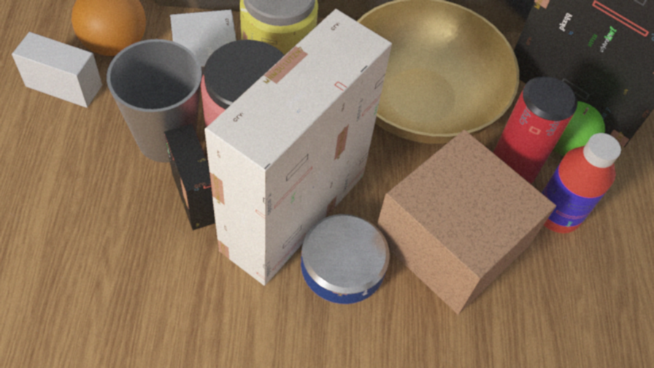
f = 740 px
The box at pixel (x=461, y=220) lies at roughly 0.69 metres from the camera.
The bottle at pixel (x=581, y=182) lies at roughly 0.71 metres from the camera.
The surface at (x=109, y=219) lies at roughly 0.76 metres from the camera.
